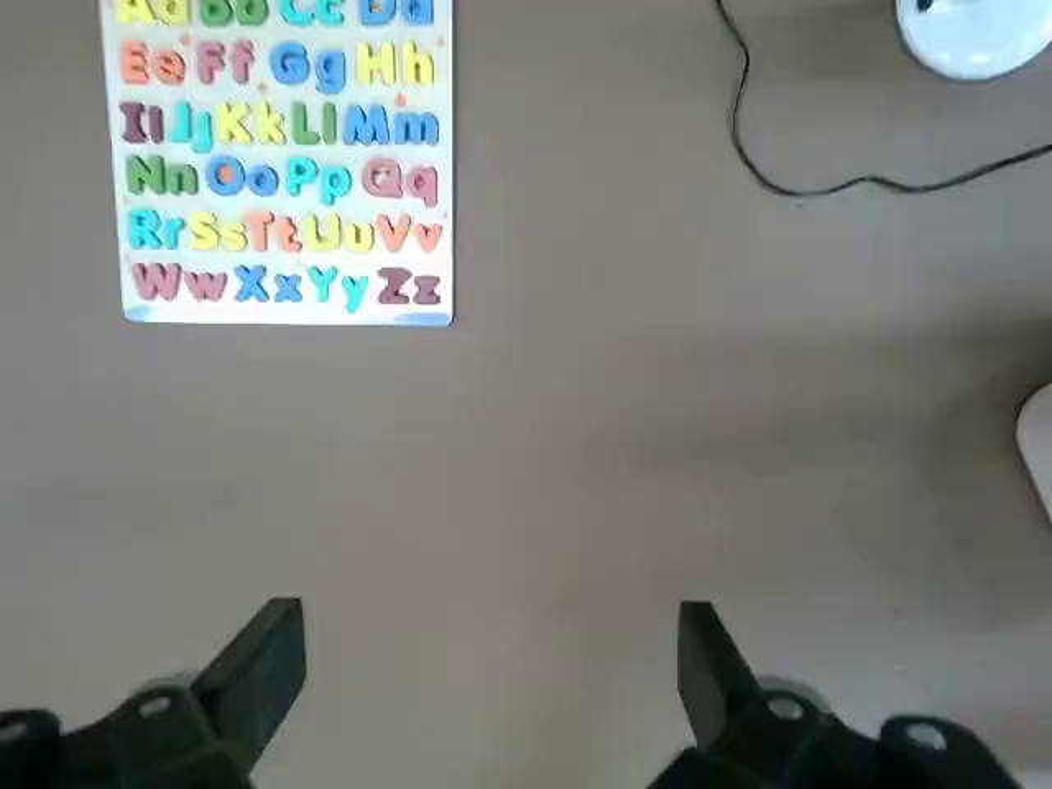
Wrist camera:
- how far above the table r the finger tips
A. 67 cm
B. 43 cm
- B
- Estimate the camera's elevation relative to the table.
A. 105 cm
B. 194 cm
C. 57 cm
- C
